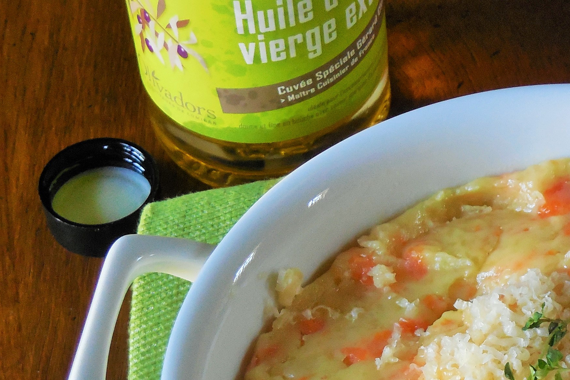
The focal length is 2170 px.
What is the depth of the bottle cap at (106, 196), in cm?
59.4
